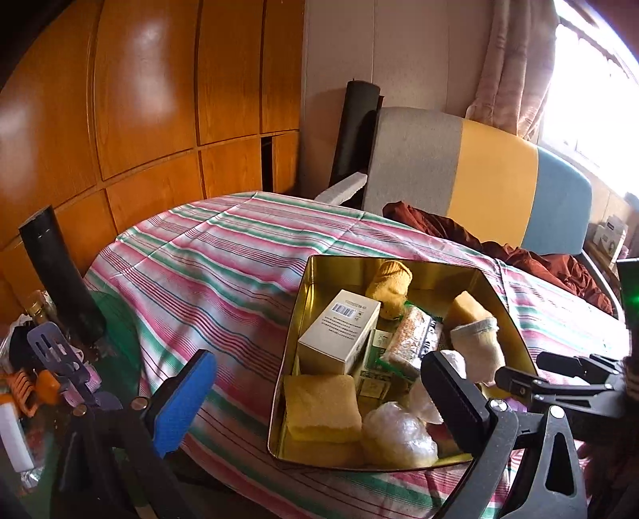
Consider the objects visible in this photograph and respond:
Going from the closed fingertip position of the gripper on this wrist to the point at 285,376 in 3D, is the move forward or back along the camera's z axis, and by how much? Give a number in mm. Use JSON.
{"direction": "forward", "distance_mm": 78}

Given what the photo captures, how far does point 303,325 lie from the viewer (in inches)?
11.97

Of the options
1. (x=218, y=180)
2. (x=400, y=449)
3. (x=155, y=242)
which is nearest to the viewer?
(x=400, y=449)

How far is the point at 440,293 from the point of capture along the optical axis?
35.8 cm

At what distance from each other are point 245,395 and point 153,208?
0.71 meters

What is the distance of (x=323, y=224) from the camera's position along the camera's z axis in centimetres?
54.2

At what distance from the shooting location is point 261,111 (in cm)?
91.6

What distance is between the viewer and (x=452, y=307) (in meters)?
0.26

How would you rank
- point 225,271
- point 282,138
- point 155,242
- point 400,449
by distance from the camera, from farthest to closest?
point 282,138 → point 155,242 → point 225,271 → point 400,449

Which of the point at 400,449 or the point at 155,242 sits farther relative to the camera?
the point at 155,242

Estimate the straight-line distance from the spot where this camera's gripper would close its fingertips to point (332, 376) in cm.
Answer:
9.5

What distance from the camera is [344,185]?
855 millimetres

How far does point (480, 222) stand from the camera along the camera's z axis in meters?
0.84

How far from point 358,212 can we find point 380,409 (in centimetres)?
48.6

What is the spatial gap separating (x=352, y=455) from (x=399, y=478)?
5.2cm

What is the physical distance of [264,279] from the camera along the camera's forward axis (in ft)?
1.26

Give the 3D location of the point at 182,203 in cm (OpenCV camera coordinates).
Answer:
(-48.1, -27.0, 74.7)

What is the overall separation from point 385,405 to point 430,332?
101 mm

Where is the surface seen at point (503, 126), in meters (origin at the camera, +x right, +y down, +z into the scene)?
(0.850, -0.701, 0.715)

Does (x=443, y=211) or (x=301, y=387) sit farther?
(x=443, y=211)

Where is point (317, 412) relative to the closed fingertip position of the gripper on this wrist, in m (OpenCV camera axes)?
(0.000, 0.075, 0.050)

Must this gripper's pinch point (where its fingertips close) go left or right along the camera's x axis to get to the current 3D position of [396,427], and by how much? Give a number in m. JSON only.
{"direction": "right", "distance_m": 0.063}

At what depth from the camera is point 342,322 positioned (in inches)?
9.56

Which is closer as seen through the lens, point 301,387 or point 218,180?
point 301,387

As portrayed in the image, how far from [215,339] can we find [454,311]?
0.970 ft

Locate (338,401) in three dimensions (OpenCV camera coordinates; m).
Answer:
(0.017, 0.103, 0.188)

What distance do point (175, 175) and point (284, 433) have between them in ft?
2.71
